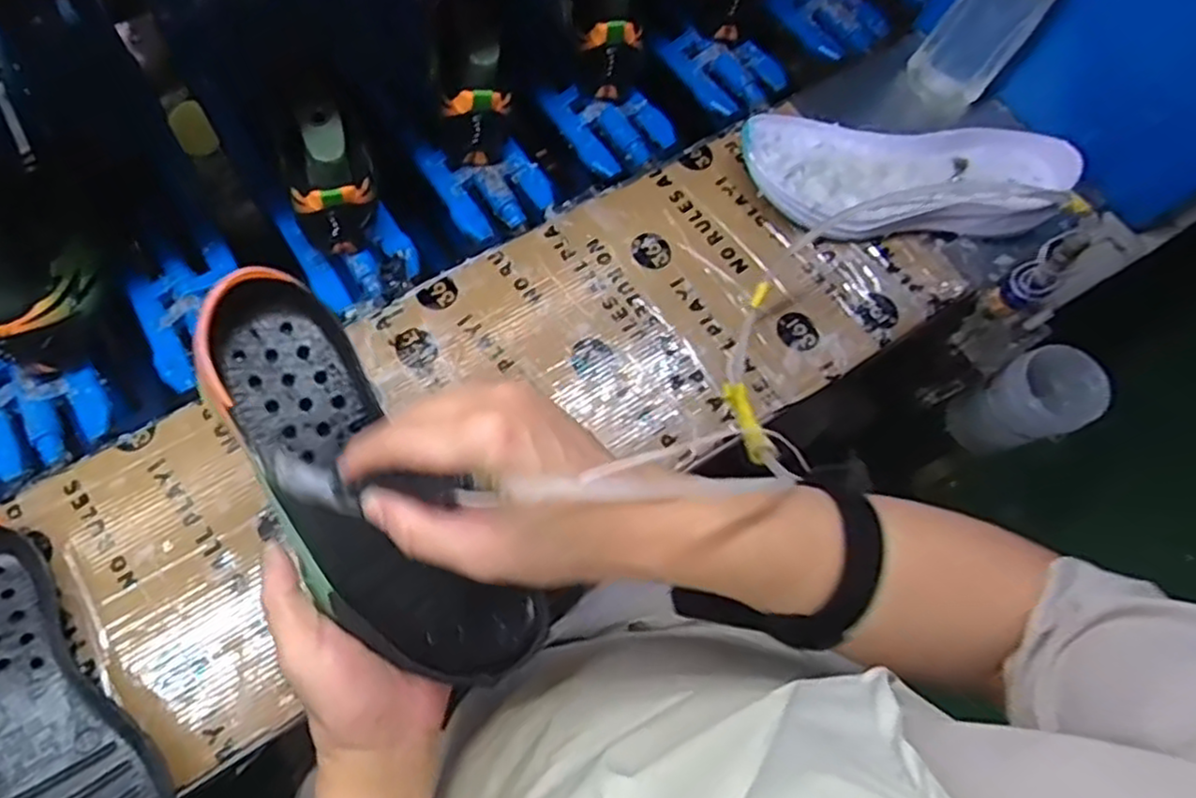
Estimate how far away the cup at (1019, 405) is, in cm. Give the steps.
Edges: (947, 431), (1104, 370)
True size ~ 15.7 cm
Apparent size = sqrt((1104 - 947)**2 + (431 - 370)**2) = 168 px
Focal length ~ 720 px
Depth = focal length * true size / apparent size = 720 * 15.7 / 168 = 67.3 cm
